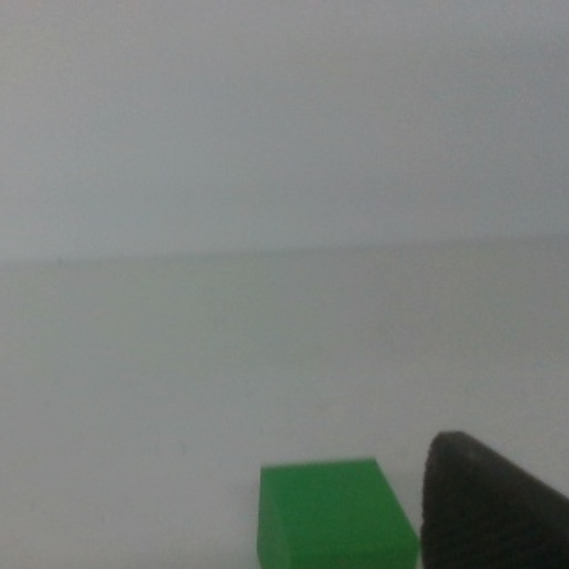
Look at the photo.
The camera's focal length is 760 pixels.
### does the gripper need to shift left to line up with the green cube
No.

### Which one, up or down in the camera frame, makes the tool point straight at the green cube?
Down.

### How far ahead along the tool axis is the green cube from the TCP? Write numbers in words.
Twelve centimetres.

